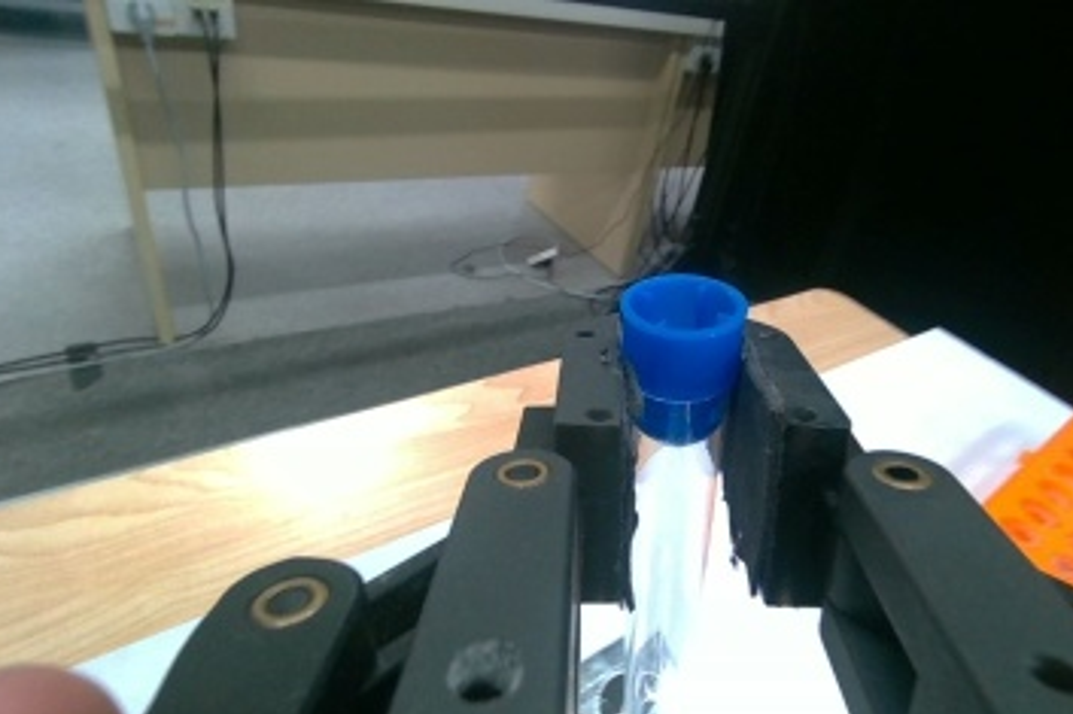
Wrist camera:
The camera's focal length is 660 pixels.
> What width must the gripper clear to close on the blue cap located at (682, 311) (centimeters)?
1.6cm.
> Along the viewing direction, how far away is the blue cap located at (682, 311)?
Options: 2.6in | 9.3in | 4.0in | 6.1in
4.0in
